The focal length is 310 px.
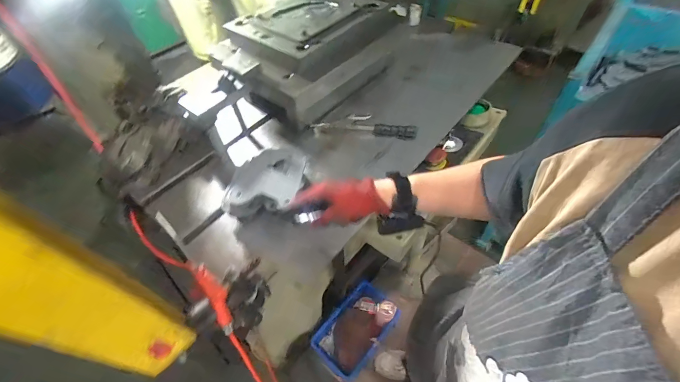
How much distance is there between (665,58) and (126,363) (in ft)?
5.758

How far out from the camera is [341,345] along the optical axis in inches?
46.40

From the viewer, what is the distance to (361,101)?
95.4 centimetres

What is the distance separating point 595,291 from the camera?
19.1 cm

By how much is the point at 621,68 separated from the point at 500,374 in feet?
4.485

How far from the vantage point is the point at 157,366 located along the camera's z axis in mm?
425

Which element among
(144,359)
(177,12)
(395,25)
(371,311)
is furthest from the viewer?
(177,12)

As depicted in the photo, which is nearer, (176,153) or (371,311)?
(176,153)

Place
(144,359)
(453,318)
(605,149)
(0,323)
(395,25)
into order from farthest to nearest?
(395,25) → (453,318) → (144,359) → (0,323) → (605,149)

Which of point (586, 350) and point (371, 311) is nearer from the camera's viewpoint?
point (586, 350)

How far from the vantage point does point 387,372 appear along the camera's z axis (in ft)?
3.677

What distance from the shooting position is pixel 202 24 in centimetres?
162.4

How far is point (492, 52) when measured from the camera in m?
1.007

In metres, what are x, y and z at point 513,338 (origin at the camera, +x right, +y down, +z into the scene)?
(0.132, 0.113, 0.238)

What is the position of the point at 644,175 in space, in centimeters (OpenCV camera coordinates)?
(16.6, -0.8, 17.0)

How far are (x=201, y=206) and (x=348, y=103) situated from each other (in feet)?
1.702

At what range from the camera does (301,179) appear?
23.72 inches

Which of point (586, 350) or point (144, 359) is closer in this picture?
point (586, 350)

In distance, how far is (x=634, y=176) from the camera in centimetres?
17.4

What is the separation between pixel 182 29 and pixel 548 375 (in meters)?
2.049

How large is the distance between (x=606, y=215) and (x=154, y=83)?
995 mm

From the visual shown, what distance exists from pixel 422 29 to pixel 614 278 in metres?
1.126

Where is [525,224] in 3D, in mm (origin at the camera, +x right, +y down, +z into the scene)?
(146, 27, 246)
